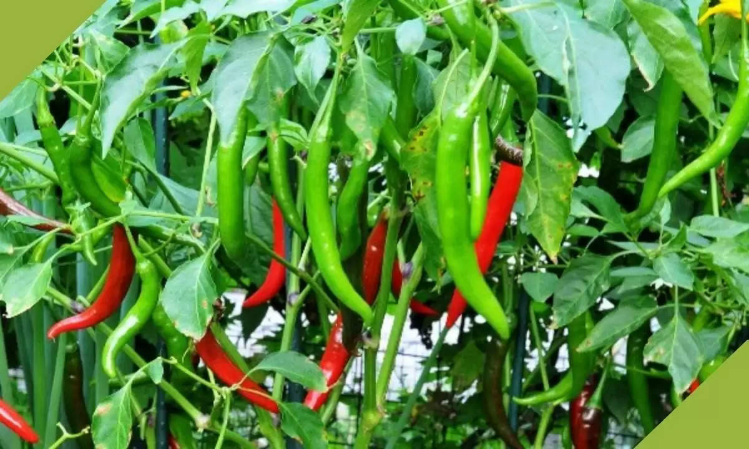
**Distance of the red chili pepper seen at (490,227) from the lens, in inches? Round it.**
35 in

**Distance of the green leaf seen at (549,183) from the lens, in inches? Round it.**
31 in

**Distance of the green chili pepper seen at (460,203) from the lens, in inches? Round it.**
27 in

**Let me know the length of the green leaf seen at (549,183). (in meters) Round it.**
0.07 m

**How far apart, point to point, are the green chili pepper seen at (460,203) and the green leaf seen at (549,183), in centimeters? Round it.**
10 cm

